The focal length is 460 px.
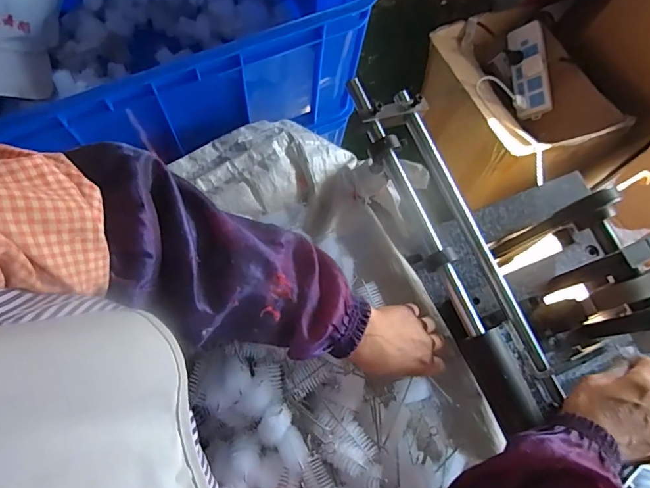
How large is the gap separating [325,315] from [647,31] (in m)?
1.072

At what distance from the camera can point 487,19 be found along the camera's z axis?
4.153ft

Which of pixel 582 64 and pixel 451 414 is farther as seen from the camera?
pixel 582 64

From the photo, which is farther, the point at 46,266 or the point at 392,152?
the point at 392,152

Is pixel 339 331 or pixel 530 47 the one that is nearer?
pixel 339 331

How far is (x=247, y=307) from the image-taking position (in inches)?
14.14

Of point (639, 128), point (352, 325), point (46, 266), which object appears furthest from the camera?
point (639, 128)

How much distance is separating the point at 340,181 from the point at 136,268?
372 mm

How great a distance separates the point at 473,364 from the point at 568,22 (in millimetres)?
1357

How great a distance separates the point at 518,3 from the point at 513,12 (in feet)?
0.082

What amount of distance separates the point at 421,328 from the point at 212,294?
8.83 inches

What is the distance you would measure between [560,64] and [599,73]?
0.093 meters

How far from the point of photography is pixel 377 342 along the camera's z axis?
41.0 cm

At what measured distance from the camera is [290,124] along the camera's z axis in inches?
26.20

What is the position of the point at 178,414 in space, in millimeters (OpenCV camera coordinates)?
(-76, 88, 232)

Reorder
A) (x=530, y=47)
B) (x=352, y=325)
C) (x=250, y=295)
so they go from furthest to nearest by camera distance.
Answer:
(x=530, y=47)
(x=352, y=325)
(x=250, y=295)

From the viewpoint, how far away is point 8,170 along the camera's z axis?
10.02 inches

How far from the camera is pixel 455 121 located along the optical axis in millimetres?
1176

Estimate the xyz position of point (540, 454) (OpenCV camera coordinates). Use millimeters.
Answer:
(168, 165, 367)

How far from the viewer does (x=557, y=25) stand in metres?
1.442

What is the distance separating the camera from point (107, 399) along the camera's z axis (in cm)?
18.6

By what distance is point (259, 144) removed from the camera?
2.039 feet

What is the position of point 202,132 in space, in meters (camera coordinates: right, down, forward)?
(-0.180, -0.163, 0.671)
